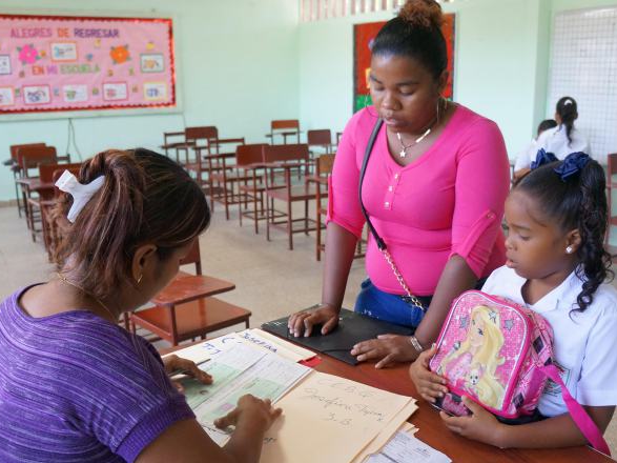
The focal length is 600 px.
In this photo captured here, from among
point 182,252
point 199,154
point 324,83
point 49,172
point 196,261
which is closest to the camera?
point 182,252

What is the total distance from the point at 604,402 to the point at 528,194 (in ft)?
1.24

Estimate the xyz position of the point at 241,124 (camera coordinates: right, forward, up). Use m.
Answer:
(-0.99, 8.87, 1.57)

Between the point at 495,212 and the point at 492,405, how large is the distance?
460 millimetres

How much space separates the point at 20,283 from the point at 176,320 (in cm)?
244

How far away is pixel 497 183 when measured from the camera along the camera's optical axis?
51.1 inches

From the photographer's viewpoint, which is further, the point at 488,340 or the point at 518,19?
the point at 518,19

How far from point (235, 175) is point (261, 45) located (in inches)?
114

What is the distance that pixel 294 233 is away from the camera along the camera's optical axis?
5574 mm

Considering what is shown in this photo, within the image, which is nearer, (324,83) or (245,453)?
(245,453)

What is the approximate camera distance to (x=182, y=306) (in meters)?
2.86

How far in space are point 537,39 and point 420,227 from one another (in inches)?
180

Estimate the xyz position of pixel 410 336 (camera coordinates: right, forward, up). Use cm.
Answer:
(24, 138, -24)

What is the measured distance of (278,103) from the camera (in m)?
9.15

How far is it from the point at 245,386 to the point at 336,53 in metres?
7.60

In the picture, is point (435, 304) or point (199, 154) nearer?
point (435, 304)

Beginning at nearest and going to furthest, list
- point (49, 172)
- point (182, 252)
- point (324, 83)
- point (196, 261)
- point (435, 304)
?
point (182, 252) → point (435, 304) → point (196, 261) → point (49, 172) → point (324, 83)

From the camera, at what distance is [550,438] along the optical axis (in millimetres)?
990

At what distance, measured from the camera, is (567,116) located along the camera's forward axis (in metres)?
4.57

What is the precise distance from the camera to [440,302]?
133 cm

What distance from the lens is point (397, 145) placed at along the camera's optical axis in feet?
4.65

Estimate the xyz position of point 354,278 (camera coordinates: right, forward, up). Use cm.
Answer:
(36, 461, -36)

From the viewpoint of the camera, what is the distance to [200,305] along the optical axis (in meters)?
2.86
